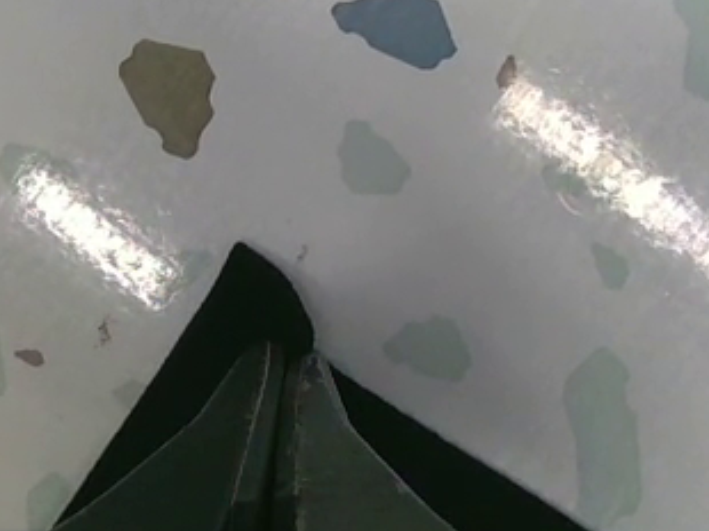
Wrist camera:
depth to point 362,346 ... 15.2 cm
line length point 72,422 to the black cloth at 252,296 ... 4.1 cm
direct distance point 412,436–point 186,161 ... 6.0 cm
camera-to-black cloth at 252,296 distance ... 15.1 cm
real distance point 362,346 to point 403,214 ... 2.4 cm
